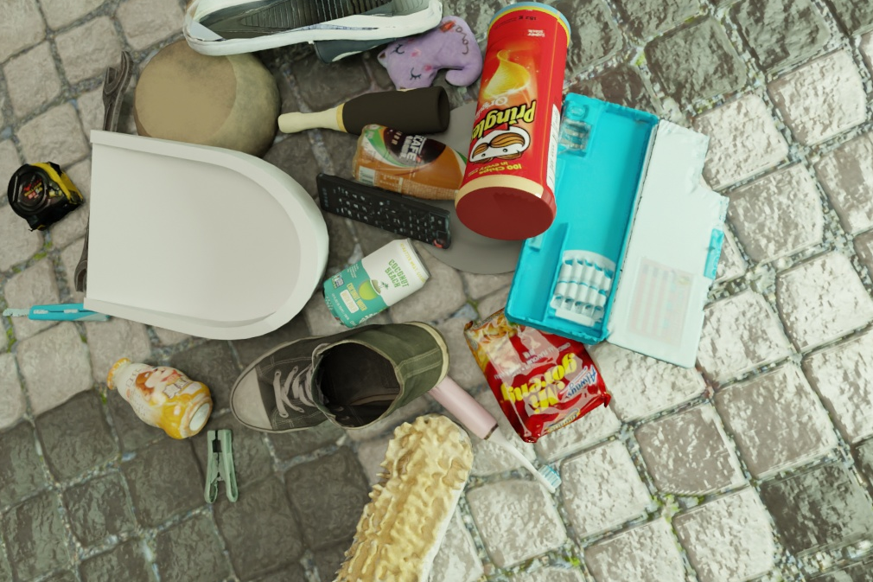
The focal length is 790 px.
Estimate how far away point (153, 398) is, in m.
0.794
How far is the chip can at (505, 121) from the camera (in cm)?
72.8
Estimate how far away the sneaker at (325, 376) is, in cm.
74.6
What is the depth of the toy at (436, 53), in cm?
81.7
